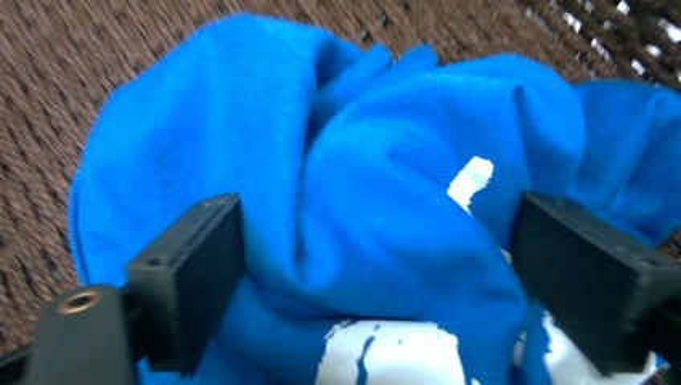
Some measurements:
What distance is the blue cloth near (386,199) from the camera at?
Answer: 3.3in
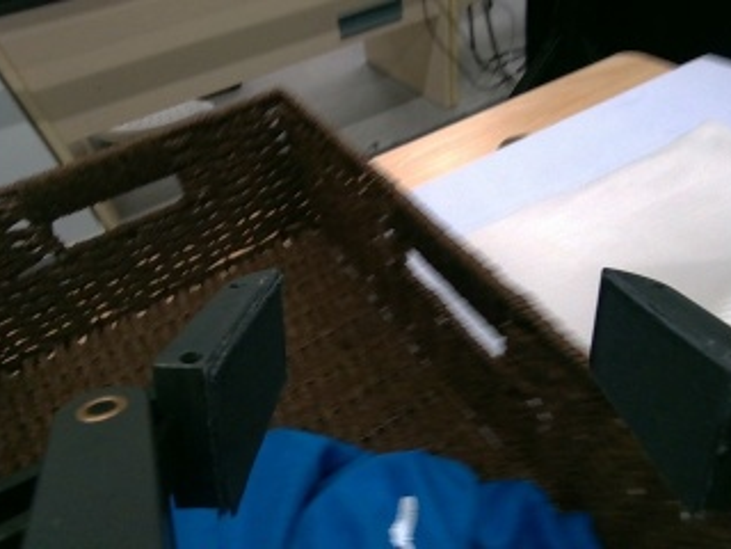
What distance is the basket near (359,229) from the camera at?
Answer: 12.2in
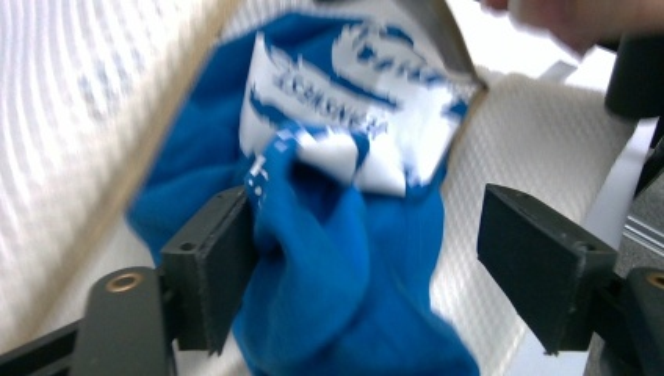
What distance is point (240,276) from the camera at?
Answer: 3.0in
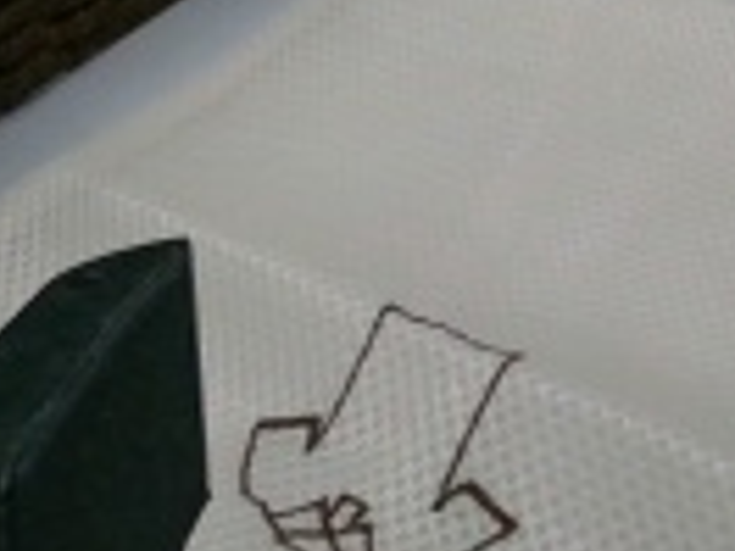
What distance is point (292,320) from the camera at?
Answer: 11.1in
